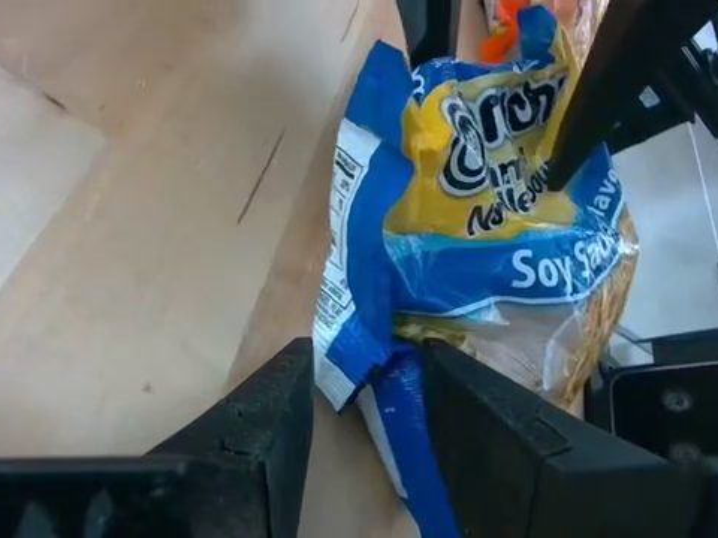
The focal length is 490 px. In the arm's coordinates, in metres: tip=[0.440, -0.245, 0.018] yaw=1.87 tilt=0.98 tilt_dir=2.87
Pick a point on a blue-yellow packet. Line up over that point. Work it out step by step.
Blue-yellow packet: pixel (480, 262)
Where the gripper would land: (369, 357)
Error right in the image ≈ 0.013 m
Error up in the image ≈ 0.019 m
Image right, in the arm's axes = (cos(yaw), sin(yaw)) = (cos(1.87), sin(1.87)) = (-0.295, 0.956)
Image up, in the arm's axes = (-sin(yaw), cos(yaw)) = (-0.956, -0.295)
Move = error right × image right + error up × image up = 0.013 × (-0.295, 0.956) + 0.019 × (-0.956, -0.295) = (-0.022, 0.007) m
Target = tip + move = (0.440, -0.245) + (-0.022, 0.007) = (0.418, -0.238) m
Distance to move = √((-0.022)² + 0.007²) = 0.023 m
Lined up to begin with (within 0.02 m)? 0.023 ≥ 0.02, so no
